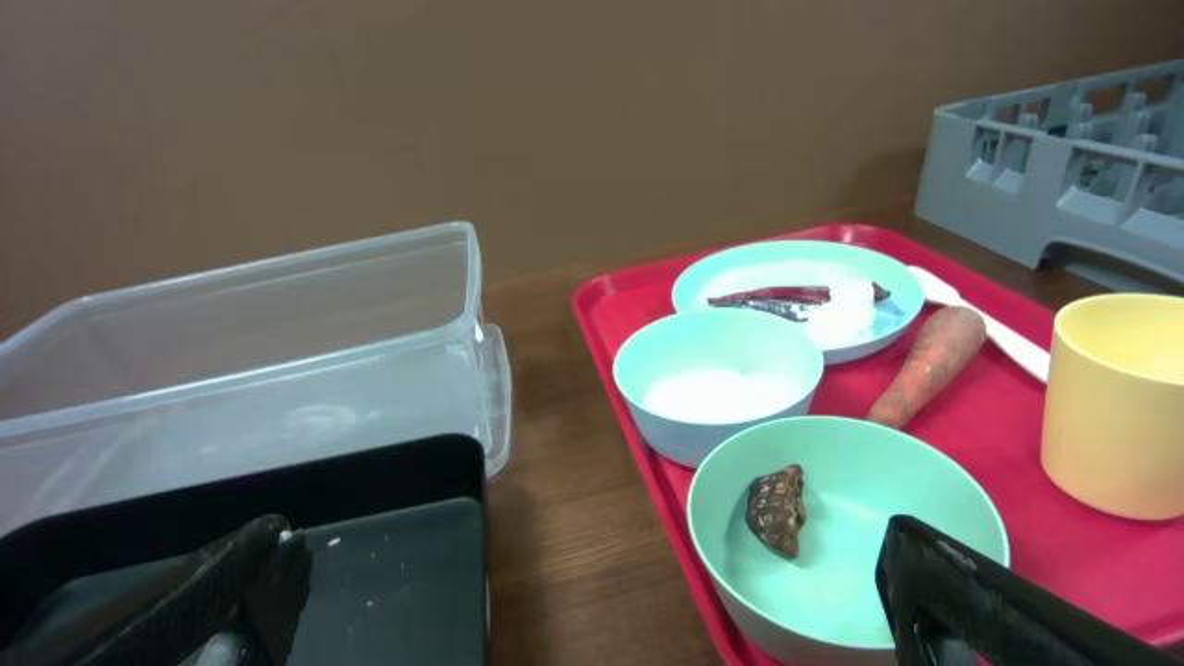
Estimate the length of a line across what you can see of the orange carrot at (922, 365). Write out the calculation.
True span ≈ 2.6 cm
Endpoints: (909, 354), (944, 385)
Span in the image = √((944 − 909)² + (385 − 354)²) = 47 px
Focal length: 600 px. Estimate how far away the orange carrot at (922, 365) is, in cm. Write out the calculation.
Depth = focal length × true span ÷ span in the image = 600 × 2.6 ÷ 47 = 33.2 cm
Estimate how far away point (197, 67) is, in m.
0.479
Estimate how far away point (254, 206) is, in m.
0.540
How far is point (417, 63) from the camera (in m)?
0.510
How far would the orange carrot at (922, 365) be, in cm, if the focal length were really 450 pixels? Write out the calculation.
Depth = focal length × true span ÷ span in the image = 450 × 2.6 ÷ 47 = 24.9 cm
